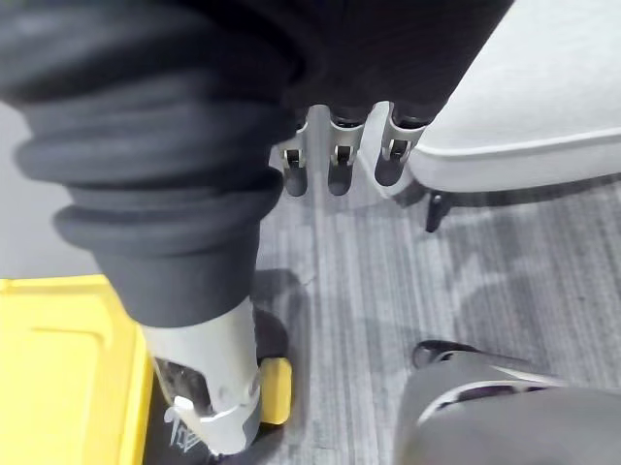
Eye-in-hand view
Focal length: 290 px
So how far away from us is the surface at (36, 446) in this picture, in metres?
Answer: 0.274 m
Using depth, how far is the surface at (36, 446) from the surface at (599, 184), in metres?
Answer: 0.863 m
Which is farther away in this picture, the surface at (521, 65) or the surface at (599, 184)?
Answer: the surface at (599, 184)
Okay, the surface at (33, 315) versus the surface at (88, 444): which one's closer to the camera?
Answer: the surface at (88, 444)
